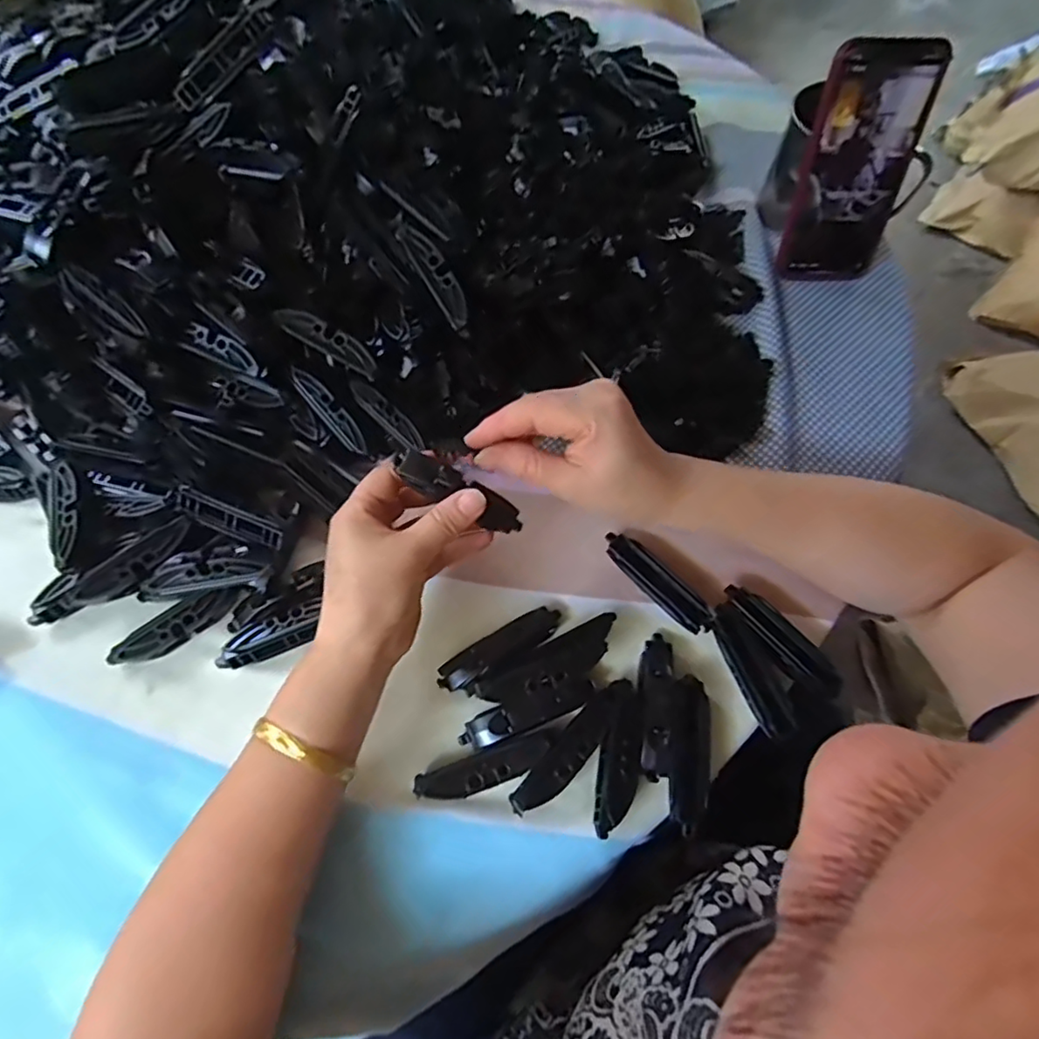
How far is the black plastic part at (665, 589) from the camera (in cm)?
37.4
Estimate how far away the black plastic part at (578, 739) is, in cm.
33.3
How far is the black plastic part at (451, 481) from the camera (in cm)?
33.9
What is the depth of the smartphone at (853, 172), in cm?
44.6
